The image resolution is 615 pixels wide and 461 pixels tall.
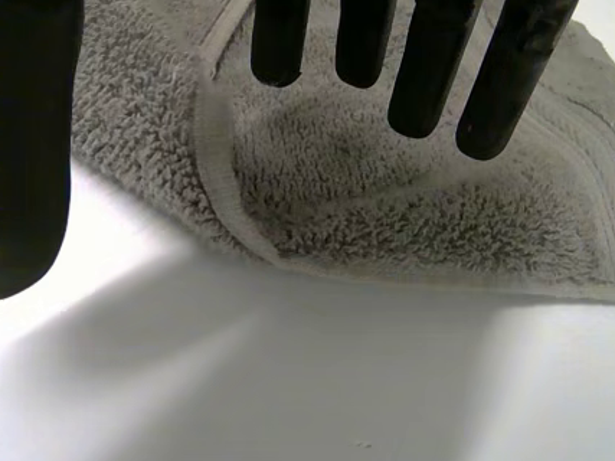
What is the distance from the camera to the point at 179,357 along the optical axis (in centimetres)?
13.1

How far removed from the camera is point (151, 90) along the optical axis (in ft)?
0.597

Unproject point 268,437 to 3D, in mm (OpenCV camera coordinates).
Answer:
(-9, 45, 124)

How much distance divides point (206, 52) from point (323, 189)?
0.248 ft

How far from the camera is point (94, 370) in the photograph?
4.89 inches

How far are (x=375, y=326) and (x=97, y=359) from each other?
70 millimetres

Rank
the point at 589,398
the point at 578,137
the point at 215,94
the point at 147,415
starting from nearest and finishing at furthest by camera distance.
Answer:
the point at 147,415, the point at 589,398, the point at 215,94, the point at 578,137

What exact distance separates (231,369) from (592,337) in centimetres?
10.4

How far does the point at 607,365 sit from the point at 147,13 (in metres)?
0.194

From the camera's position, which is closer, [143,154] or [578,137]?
[143,154]

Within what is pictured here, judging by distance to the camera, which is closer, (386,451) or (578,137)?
(386,451)

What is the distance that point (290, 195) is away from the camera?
171mm

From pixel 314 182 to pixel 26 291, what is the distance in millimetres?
88

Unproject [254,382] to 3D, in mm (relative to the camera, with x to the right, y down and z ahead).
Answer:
(-12, 35, 132)

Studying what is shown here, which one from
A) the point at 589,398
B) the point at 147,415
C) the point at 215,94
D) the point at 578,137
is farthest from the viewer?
the point at 578,137

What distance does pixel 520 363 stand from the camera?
0.153 meters

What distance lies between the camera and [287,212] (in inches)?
6.54

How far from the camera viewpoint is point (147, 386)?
0.125 m

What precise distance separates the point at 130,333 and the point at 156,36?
0.118 metres

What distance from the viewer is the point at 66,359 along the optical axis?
12.5 cm

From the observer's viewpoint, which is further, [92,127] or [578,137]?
[578,137]

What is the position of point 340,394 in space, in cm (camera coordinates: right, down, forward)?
(0.8, 3.9, 13.5)

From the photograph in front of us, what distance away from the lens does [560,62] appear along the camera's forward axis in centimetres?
28.9
